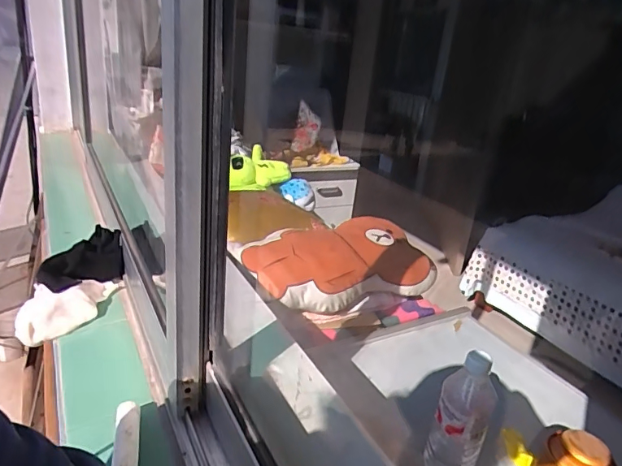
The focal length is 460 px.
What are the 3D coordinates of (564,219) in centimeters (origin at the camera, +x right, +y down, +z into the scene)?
(128.5, -6.8, 234.0)

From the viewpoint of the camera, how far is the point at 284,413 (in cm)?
56.6

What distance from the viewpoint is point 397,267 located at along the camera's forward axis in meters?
1.056

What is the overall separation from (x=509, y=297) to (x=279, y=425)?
204.8cm

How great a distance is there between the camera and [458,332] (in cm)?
103.6

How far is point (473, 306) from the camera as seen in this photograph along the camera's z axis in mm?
2511

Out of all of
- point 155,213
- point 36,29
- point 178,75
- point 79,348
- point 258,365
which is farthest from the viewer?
point 36,29

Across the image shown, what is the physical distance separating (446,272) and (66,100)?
2.206 metres

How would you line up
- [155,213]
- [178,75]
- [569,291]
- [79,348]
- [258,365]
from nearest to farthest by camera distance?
[178,75], [258,365], [79,348], [155,213], [569,291]

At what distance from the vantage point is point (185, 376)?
0.511 metres

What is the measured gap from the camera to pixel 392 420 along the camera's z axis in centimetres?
79.8

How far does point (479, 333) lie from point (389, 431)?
0.382m

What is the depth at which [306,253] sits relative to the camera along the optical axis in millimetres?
1014

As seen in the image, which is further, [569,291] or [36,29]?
[569,291]

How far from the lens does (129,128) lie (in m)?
1.524

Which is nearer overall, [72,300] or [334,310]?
[72,300]

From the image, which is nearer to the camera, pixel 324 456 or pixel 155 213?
pixel 324 456

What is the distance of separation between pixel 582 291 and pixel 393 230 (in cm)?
135.7

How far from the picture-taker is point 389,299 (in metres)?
1.108

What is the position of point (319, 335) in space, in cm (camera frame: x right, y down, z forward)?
(1.9, 21.3, 95.6)

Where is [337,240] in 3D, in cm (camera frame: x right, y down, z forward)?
(5.9, 1.8, 105.2)

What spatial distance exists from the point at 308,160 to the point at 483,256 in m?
1.057

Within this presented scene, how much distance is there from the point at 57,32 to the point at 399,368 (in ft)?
5.259
